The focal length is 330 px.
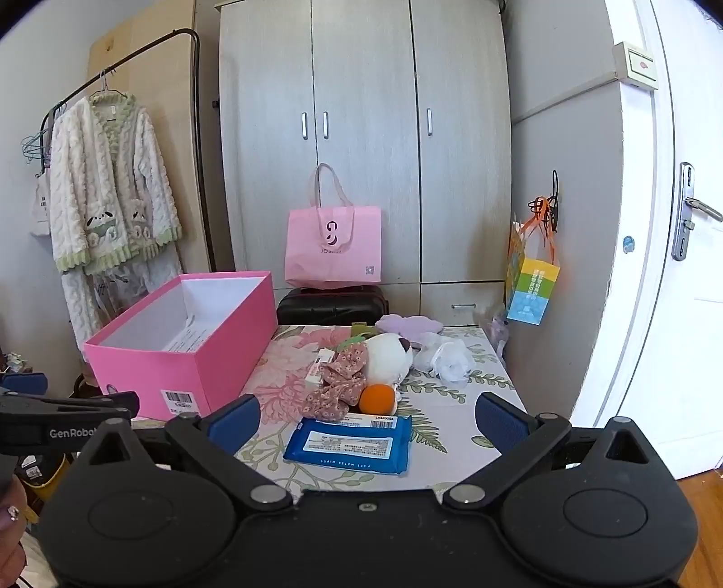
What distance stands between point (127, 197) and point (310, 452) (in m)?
1.160

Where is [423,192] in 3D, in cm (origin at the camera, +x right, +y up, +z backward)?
(20.0, 45.1, -111.0)

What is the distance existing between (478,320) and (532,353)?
0.346 metres

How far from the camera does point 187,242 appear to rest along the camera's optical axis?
1.273m

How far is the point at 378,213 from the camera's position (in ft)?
3.467

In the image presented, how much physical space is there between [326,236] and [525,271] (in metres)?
0.625

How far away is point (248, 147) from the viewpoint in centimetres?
102.7

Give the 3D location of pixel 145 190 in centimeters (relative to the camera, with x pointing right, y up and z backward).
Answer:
(-84.3, 49.7, -101.3)

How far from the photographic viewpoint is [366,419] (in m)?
0.365

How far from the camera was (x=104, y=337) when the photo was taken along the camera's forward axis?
377 millimetres

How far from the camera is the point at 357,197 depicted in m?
1.119

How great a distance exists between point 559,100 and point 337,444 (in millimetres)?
983

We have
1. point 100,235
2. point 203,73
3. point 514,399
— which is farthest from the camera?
point 203,73

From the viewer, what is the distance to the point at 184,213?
1220 millimetres

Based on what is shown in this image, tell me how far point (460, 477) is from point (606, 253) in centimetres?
57.7

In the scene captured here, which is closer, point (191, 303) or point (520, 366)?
point (191, 303)

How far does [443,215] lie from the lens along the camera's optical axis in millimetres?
1147

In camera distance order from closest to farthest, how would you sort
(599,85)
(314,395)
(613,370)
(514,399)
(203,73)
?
(314,395), (514,399), (599,85), (613,370), (203,73)

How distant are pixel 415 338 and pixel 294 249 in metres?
0.679

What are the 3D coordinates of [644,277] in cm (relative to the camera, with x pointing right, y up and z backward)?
(60.0, 9.4, -53.7)

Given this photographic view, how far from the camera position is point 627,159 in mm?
455

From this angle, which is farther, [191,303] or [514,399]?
[191,303]

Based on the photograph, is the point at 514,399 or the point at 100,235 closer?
the point at 514,399
